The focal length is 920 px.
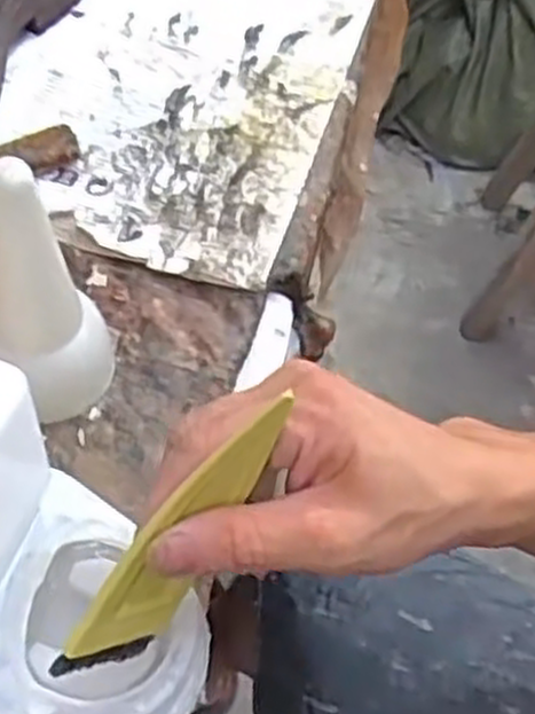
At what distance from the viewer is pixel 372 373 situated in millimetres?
1305

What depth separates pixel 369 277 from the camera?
4.628 feet

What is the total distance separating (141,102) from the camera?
57.6 centimetres

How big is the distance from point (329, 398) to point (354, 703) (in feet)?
1.069

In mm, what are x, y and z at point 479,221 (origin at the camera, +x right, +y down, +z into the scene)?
(326, -216, 1506)

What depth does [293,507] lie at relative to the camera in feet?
1.002

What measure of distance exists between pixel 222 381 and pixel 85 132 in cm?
19.6

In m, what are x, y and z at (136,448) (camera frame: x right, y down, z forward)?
(-0.063, 0.043, 0.438)

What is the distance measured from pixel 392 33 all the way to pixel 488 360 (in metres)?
0.684

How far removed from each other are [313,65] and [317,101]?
0.110 ft

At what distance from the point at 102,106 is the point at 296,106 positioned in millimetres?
122

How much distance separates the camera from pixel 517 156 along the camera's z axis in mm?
1425

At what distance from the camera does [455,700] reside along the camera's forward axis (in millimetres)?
549

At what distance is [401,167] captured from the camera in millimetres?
1569

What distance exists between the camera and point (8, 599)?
1.098ft

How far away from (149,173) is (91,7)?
173mm

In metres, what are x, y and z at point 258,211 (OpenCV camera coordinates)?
(-0.006, -0.083, 0.519)

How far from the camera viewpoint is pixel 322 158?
1.822 ft
